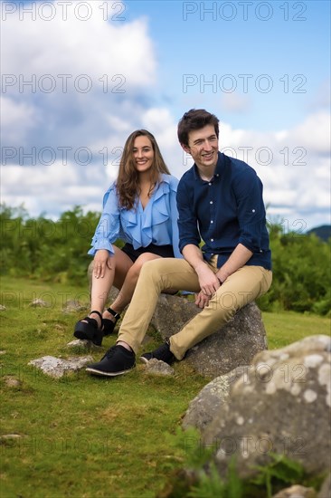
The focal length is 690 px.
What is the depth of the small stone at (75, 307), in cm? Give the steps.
Opposite edges: (62, 308), (86, 306)
Actual span ≈ 30.3 cm
Span in the image = sqrt((86 - 62)^2 + (308 - 306)^2) = 24 px
Distance from the camera = focal length * actual span / span in the image = 690 * 30.3 / 24 = 871.1 cm
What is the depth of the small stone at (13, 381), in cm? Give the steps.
Opposite edges: (4, 382), (20, 382)
Actual span ≈ 14.2 cm
Span in the image = 20 - 4 = 16 px
Distance from the camera = focal length * actual span / span in the image = 690 * 14.2 / 16 = 612.4 cm
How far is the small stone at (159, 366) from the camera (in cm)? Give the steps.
Opposite edges: (144, 366), (173, 370)
Actual span ≈ 27.4 cm
Span in the image = sqrt((173 - 144)^2 + (370 - 366)^2) = 29 px
Distance from the camera = focal length * actual span / span in the image = 690 * 27.4 / 29 = 651.9 cm
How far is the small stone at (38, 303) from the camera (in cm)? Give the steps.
Opposite edges: (29, 304), (47, 304)
Actual span ≈ 24.1 cm
Span in the image = 47 - 29 = 18 px
Distance from the camera = focal length * actual span / span in the image = 690 * 24.1 / 18 = 923.8 cm
